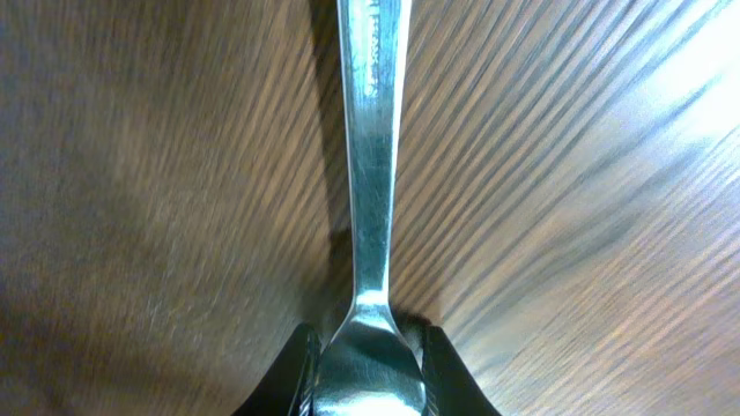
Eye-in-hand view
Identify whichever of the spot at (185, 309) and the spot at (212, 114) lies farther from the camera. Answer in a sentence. The spot at (185, 309), it's more distant.
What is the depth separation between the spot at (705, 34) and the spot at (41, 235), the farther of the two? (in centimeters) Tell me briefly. 3.0 cm farther.
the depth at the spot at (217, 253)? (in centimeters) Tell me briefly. Maybe 9.5 cm.
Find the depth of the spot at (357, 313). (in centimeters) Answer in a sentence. I'd say 9.4 cm.
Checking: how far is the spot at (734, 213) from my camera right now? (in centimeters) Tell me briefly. Maybe 8.0 cm.
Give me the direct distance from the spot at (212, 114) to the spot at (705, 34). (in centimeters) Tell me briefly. Looks like 9.5 cm.
